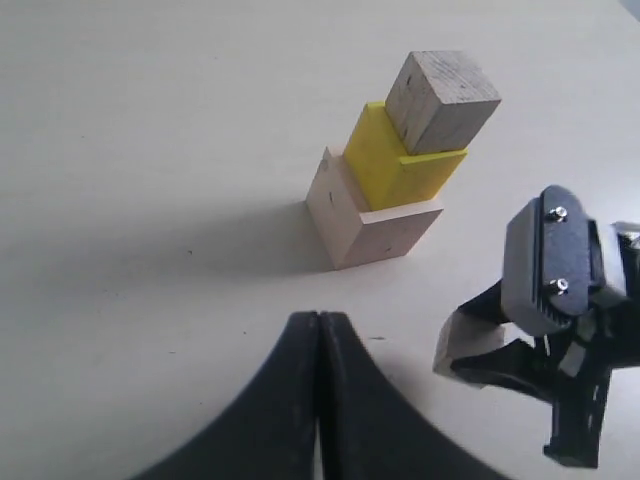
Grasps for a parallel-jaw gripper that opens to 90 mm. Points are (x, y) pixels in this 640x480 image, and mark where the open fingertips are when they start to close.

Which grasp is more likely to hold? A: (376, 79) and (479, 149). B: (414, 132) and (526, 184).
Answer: A

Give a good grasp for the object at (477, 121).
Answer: [[379, 80], [492, 141]]

